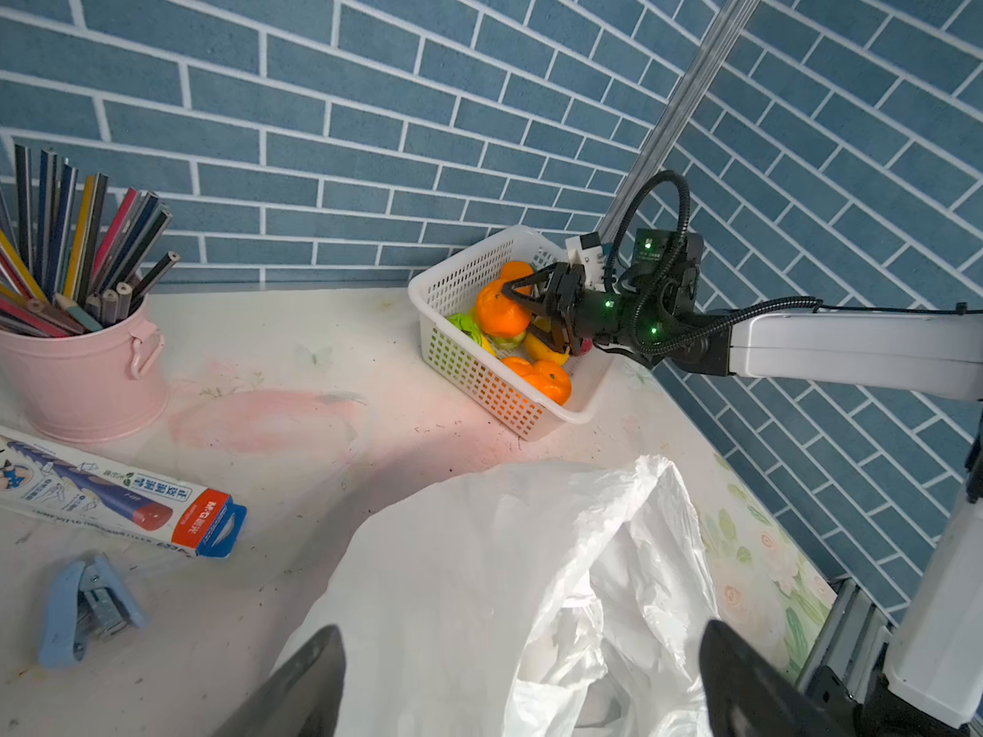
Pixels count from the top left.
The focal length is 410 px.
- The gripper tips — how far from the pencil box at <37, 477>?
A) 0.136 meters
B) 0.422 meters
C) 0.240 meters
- B
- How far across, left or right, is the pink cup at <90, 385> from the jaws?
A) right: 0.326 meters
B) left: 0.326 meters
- B
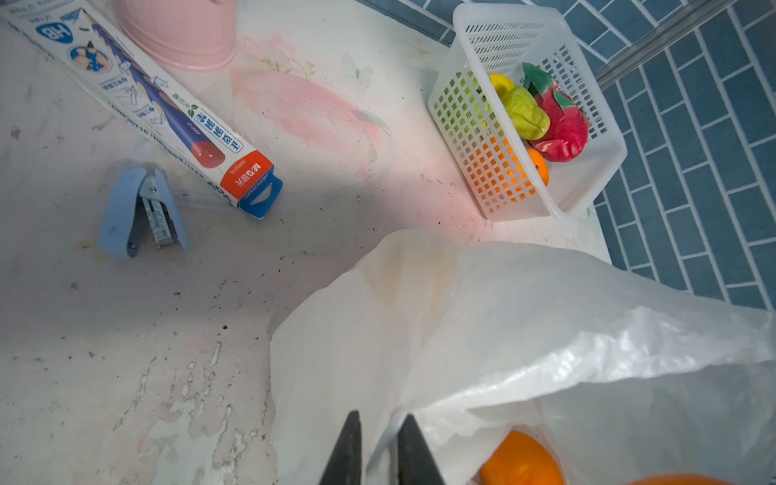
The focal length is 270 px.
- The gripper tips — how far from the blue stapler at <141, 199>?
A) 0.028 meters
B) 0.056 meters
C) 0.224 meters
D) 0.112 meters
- C
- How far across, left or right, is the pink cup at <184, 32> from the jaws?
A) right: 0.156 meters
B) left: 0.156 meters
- B
